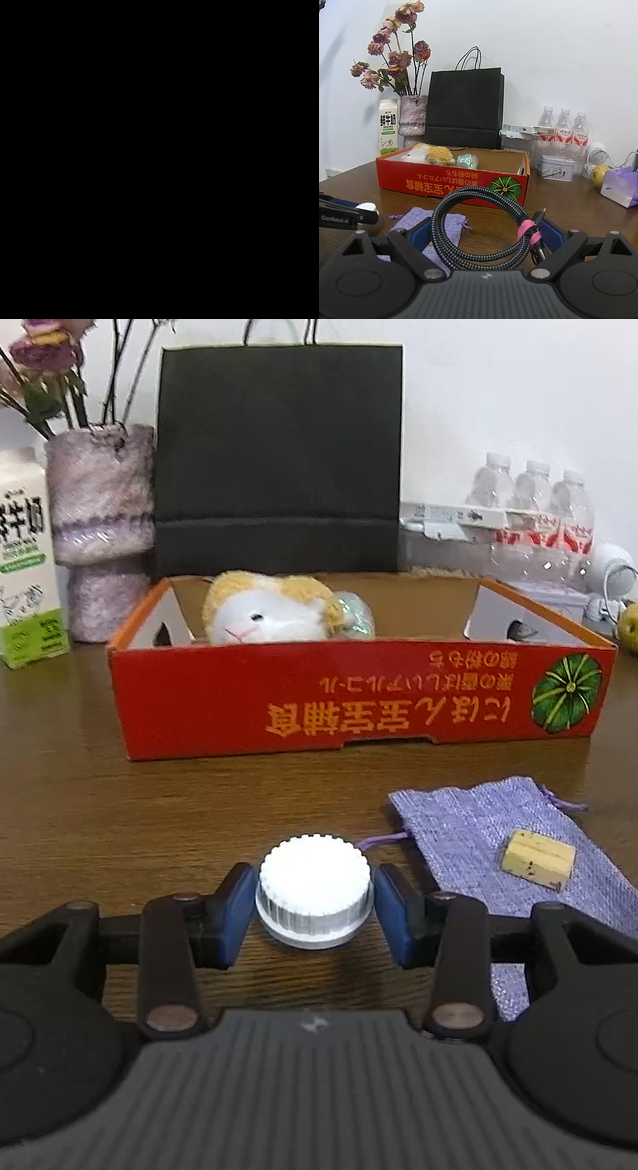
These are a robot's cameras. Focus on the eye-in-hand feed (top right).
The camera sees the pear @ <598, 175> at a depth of 42.9 cm.
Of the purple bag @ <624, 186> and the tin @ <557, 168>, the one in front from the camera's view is the purple bag.
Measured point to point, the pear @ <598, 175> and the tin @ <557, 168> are 12.8 cm apart.
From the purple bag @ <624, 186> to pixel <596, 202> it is 9.0 cm.
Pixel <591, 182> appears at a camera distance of 50.5 cm.
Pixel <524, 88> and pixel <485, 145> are 26.3 cm apart.
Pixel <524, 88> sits 60.8 cm from the camera.
